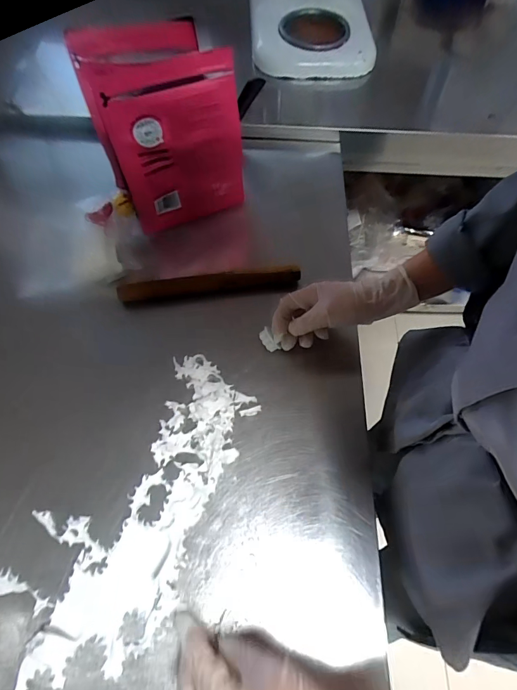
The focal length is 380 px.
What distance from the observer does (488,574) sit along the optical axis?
282 millimetres

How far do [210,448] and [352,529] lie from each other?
0.167 meters

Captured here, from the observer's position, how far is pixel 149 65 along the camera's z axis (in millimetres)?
417

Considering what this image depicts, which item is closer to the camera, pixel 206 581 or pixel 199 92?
pixel 206 581

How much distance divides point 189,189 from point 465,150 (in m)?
0.483

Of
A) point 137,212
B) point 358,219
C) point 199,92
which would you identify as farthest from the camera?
point 358,219

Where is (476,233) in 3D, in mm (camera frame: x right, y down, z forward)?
(203, -104, 358)

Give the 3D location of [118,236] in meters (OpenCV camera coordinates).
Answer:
(-0.179, -0.139, 0.494)

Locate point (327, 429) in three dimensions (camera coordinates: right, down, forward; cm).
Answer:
(7.9, 9.7, 44.0)

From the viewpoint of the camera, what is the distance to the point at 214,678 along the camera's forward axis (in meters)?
0.283

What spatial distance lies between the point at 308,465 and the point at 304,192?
1.624ft

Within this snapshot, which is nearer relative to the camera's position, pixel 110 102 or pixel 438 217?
pixel 110 102

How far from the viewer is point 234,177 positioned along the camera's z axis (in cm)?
55.6

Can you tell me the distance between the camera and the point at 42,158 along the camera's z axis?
2.211 ft

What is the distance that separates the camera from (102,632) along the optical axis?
344 mm

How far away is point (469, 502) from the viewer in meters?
0.294

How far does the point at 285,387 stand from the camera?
0.462 meters

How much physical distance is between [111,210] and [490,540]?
512 mm

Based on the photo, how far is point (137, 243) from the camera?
0.543m

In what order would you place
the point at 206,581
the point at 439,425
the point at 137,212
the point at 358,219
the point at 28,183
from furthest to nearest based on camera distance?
the point at 358,219
the point at 28,183
the point at 137,212
the point at 206,581
the point at 439,425

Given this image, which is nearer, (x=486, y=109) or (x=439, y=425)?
(x=439, y=425)

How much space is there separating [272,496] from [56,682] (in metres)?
0.238

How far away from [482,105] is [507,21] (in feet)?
0.702
